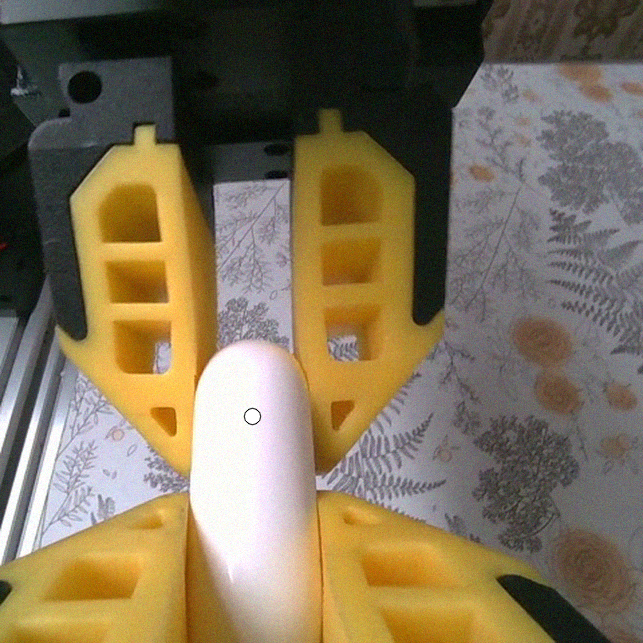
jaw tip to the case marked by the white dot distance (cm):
2
